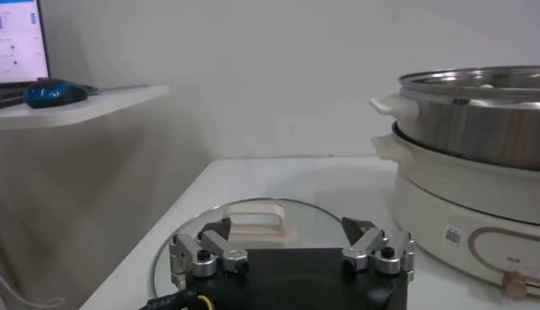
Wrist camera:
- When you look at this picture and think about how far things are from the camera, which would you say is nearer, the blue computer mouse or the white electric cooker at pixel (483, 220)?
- the white electric cooker
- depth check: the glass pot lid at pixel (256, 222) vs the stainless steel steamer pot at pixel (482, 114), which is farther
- the glass pot lid
